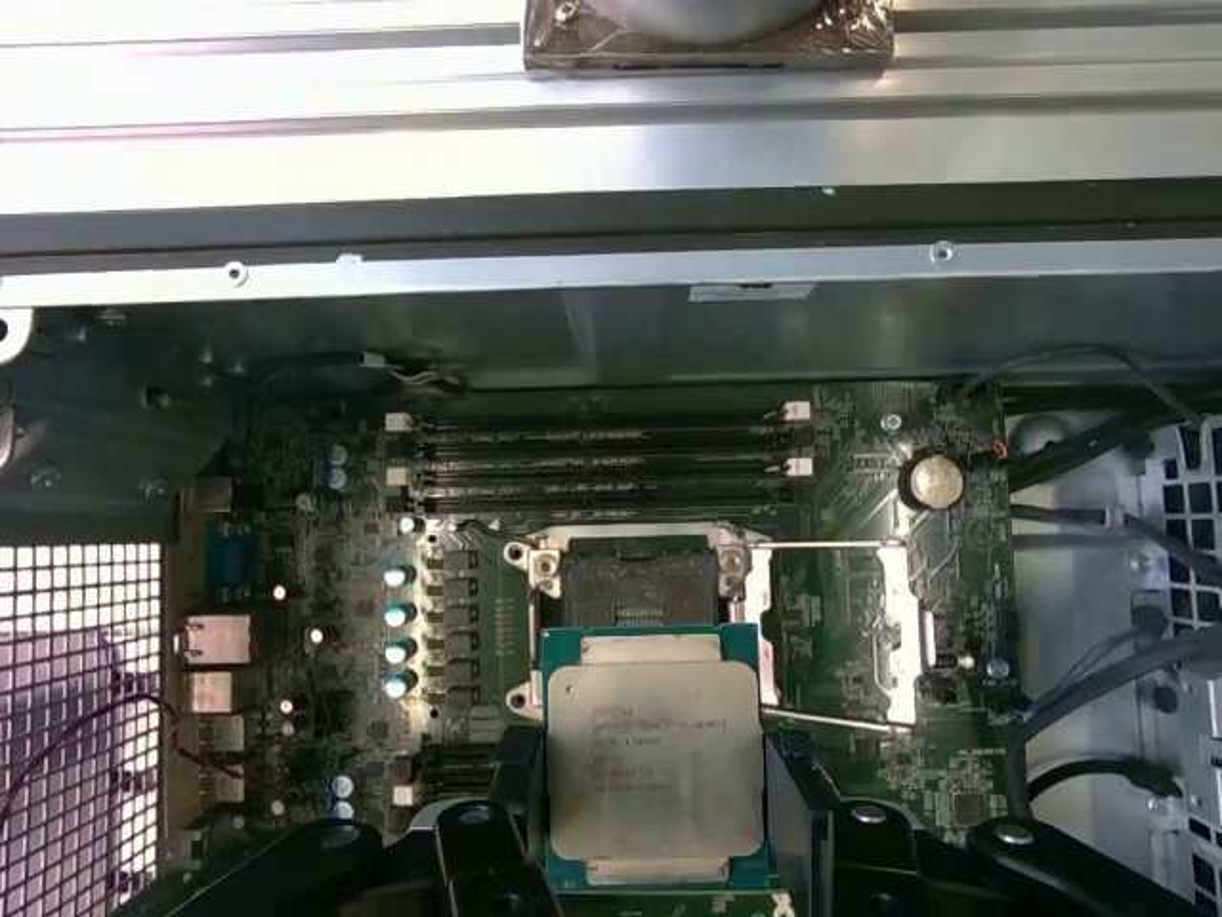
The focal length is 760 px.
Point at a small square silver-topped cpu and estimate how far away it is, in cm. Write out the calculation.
Pixel: (655, 744)
Opposite edges: (651, 664), (659, 882)
Size in the image = √((659 − 651)² + (882 − 664)²) = 218 px
Actual size ≈ 4.4 cm
Distance = focal length × actual size ÷ size in the image = 760 × 4.4 ÷ 218 = 15.3 cm
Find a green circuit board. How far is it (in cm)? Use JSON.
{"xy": [783, 463], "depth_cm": 28.0}
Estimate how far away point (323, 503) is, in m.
0.295
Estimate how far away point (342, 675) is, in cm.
28.9
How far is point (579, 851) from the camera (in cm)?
15.3
